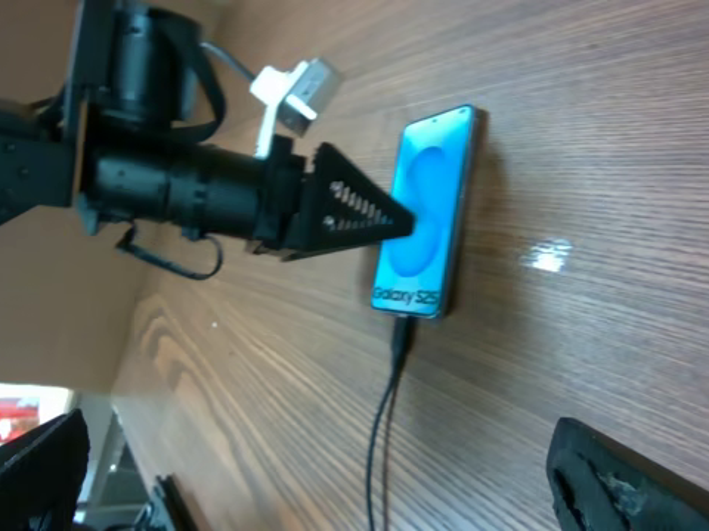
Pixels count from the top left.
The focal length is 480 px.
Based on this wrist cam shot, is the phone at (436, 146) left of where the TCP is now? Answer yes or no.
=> No
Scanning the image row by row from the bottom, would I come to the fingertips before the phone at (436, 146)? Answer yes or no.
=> Yes
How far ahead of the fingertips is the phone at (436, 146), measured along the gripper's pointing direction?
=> 26.3 cm
